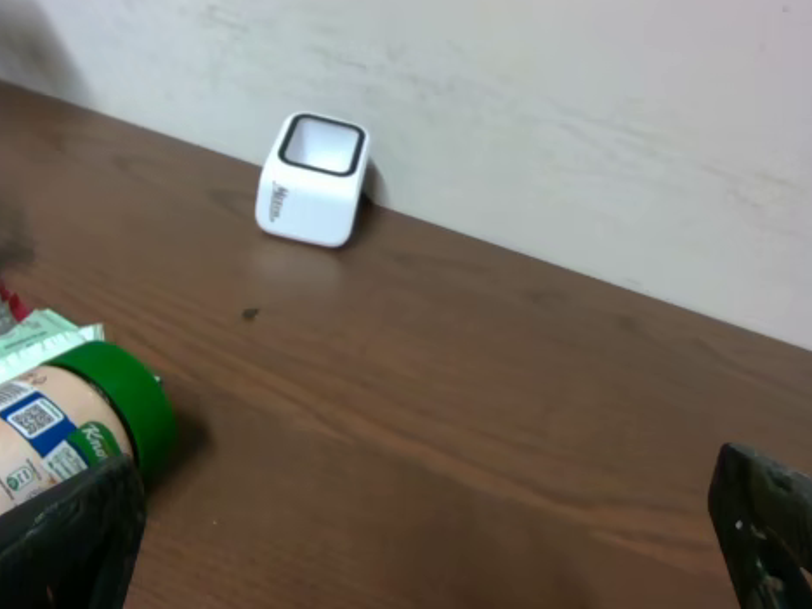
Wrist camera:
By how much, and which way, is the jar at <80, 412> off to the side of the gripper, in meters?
0.133 m to the left to line up with the jar at <80, 412>.

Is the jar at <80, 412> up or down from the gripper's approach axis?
In the gripper's frame, pointing straight at the jar at <80, 412> requires the gripper to move down.

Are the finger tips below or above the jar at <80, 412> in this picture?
The finger tips appear below the jar at <80, 412> in the picture.

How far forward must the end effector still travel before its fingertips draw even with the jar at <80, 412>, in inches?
Around 4.3 in forward.

